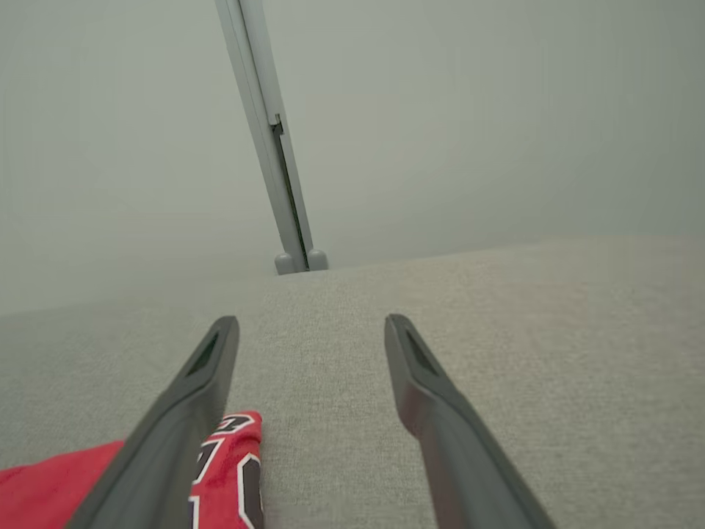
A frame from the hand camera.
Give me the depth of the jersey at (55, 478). Around 7.4 inches.
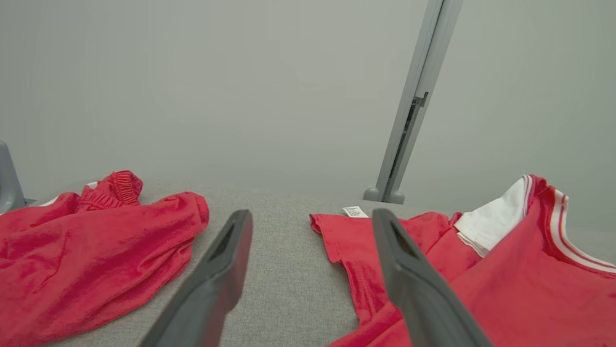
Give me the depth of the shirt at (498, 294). Around 10.7 inches.
